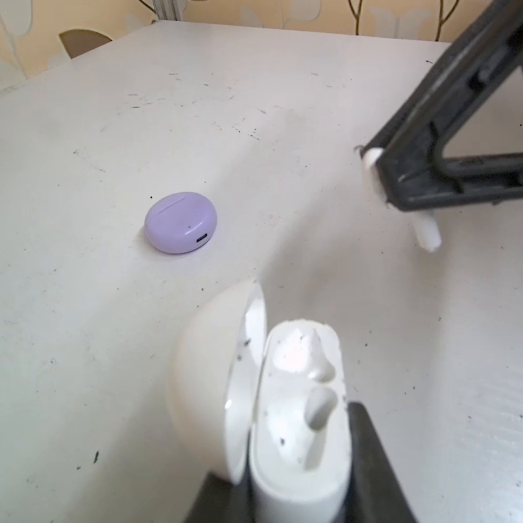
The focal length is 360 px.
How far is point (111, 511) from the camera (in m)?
0.14
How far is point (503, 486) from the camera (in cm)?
14.6
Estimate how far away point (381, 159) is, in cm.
9.0
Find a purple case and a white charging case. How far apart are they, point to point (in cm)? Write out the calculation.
Purple case: at (180, 223), depth ≈ 24.3 cm
White charging case: at (258, 401), depth ≈ 7.3 cm
Gap across the image ≈ 8.1 cm
Depth gap = 24.3 - 7.3 = 17.0 cm
Distance = √(gap across the image² + depth gap²) = √(8.1² + 17.0²) = 18.8 cm
